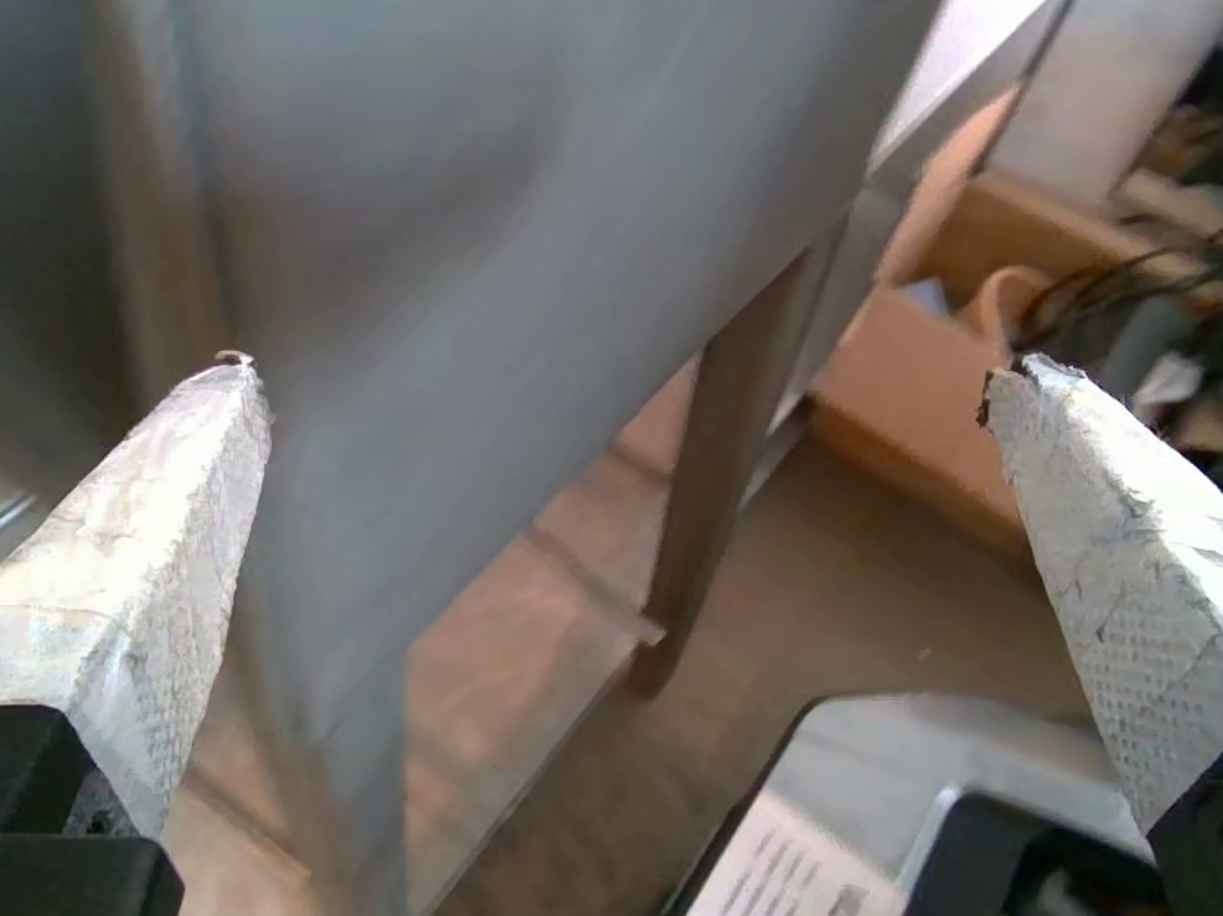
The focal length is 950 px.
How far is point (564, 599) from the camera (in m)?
0.917
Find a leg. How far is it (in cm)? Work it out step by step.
Location: (745, 367)
Edge pixels: (680, 449), (750, 475)
Size in the image = sqrt((750 - 680)^2 + (475 - 449)^2) = 75 px
Actual size: about 4.9 cm
Depth = focal length * actual size / size in the image = 950 * 4.9 / 75 = 62.1 cm
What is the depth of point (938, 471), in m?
0.882
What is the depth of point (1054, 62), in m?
0.894
